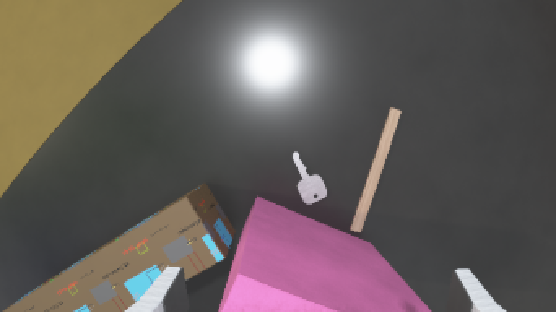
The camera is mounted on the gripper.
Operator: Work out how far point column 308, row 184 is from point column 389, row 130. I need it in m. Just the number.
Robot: 0.090
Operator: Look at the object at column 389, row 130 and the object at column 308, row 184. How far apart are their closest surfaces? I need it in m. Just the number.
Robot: 0.032
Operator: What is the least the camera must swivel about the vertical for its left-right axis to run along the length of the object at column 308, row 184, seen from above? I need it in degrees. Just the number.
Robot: 65
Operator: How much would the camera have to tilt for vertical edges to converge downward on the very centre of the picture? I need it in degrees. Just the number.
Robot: 3
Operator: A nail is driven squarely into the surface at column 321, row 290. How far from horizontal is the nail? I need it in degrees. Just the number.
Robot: 0
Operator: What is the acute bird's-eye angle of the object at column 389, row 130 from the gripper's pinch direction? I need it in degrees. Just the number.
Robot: 72
